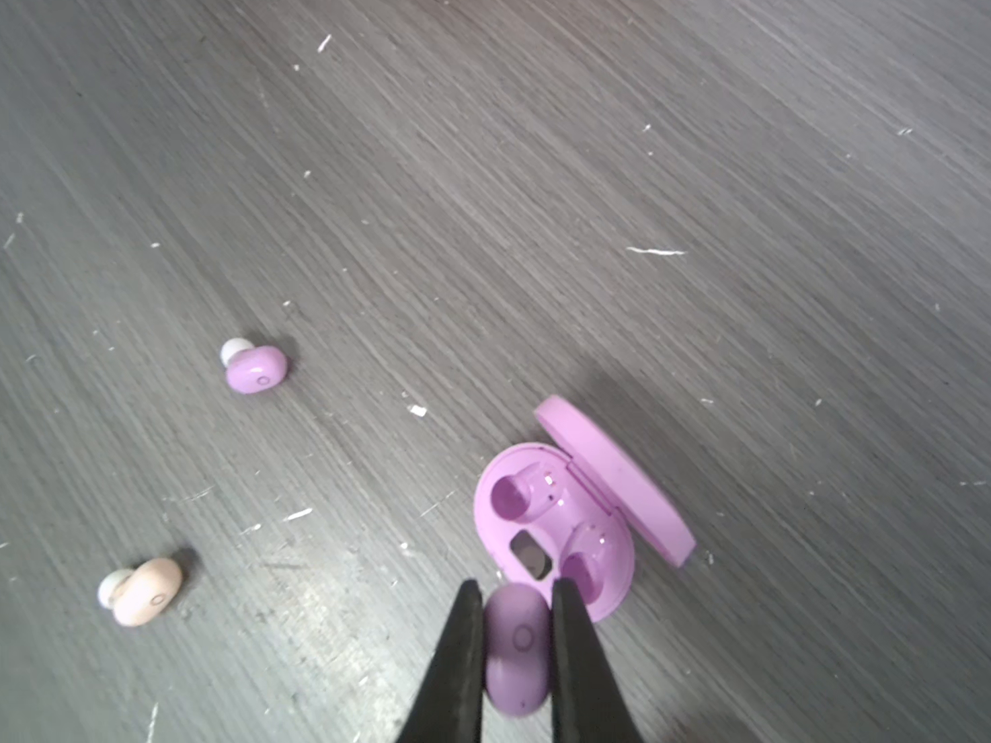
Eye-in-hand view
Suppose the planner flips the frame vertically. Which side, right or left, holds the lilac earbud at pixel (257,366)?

left

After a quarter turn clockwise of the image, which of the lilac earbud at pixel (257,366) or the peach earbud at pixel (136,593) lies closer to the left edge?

the peach earbud

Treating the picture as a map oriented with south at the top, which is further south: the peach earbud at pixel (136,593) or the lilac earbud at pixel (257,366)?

the lilac earbud

